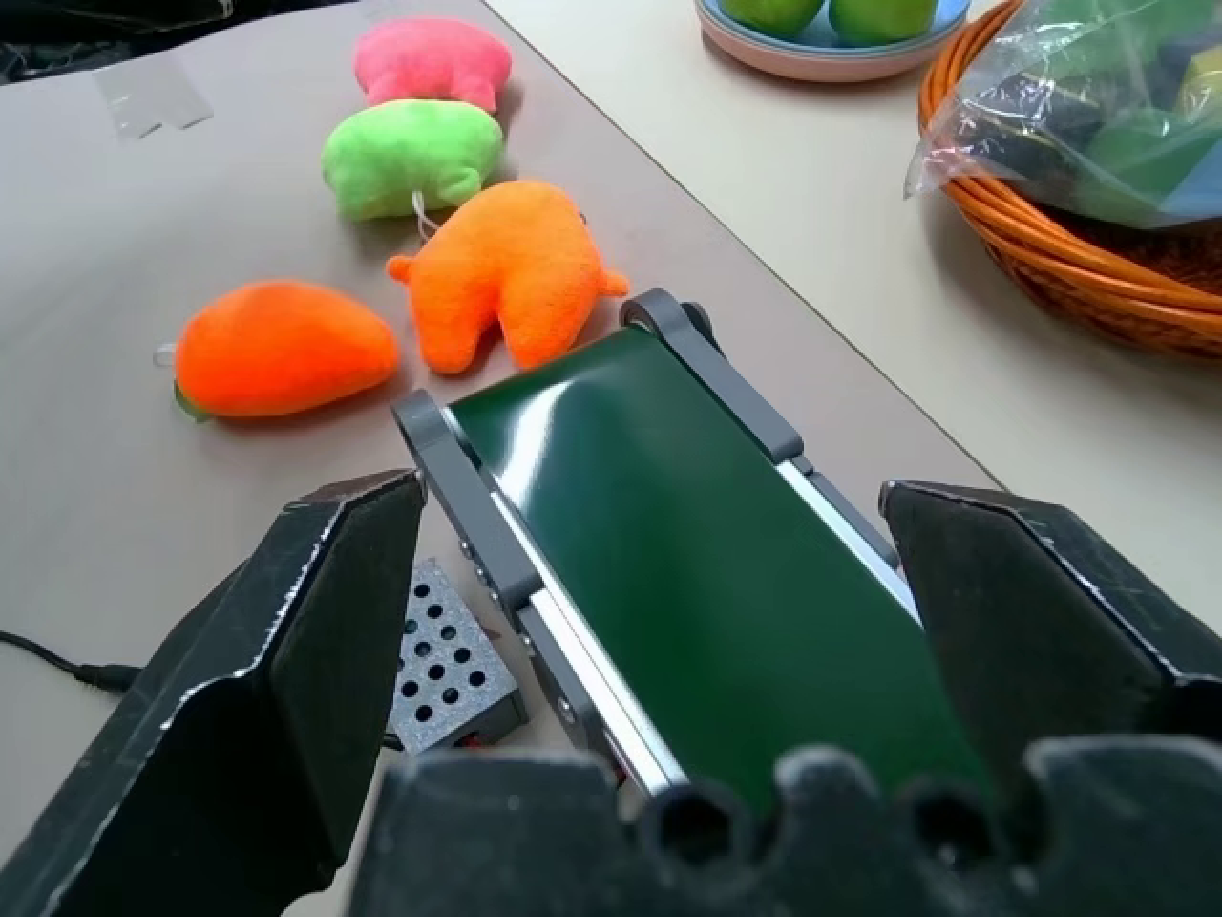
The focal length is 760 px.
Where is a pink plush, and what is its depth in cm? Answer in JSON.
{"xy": [434, 58], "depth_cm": 45.5}
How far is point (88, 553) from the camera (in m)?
0.304
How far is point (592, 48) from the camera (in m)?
0.542
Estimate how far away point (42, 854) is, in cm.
5.1
